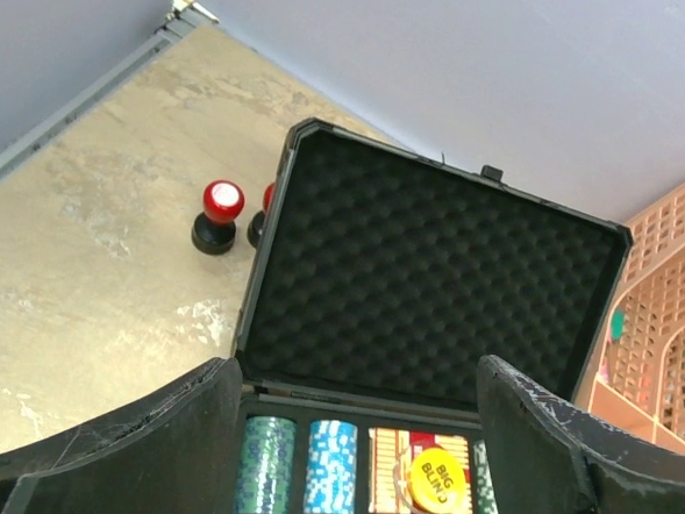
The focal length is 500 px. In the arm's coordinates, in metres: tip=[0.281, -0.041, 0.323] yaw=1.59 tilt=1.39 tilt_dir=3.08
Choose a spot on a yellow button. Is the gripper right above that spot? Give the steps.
Yellow button: pixel (439, 485)
Where the gripper would land: (205, 499)
Offset right in the image ≈ 0.166 m
Offset up in the image ≈ 0.013 m
Image right, in the arm's axes = (cos(yaw), sin(yaw)) = (cos(1.59), sin(1.59)) = (-0.019, 1.000)
Image up, in the arm's axes = (-sin(yaw), cos(yaw)) = (-1.000, -0.019)
Move = offset right × image right + offset up × image up = 0.166 × (-0.019, 1.000) + 0.013 × (-1.000, -0.019) = (-0.016, 0.166) m
Target = tip + move = (0.281, -0.041) + (-0.016, 0.166) = (0.265, 0.125) m
Distance to move = √((-0.016)² + 0.166²) = 0.167 m
Lined up (within 0.02 m)? 0.167 ≥ 0.02, so no
